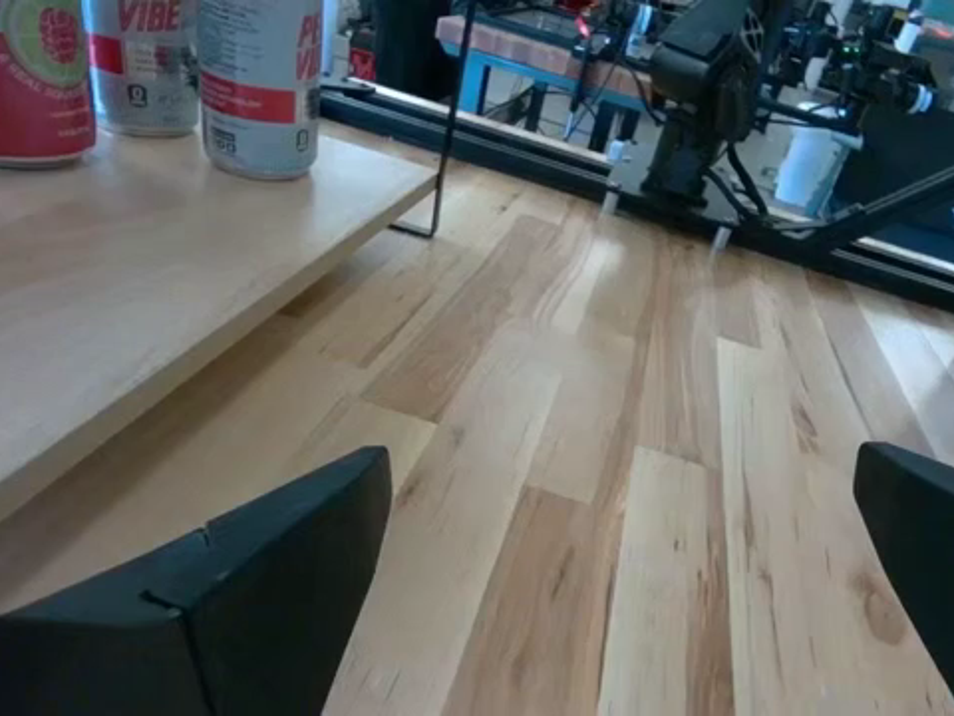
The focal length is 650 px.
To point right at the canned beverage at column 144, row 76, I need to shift 9.1 inches left and 3.3 inches up.
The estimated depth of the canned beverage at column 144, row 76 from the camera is 12.9 inches.
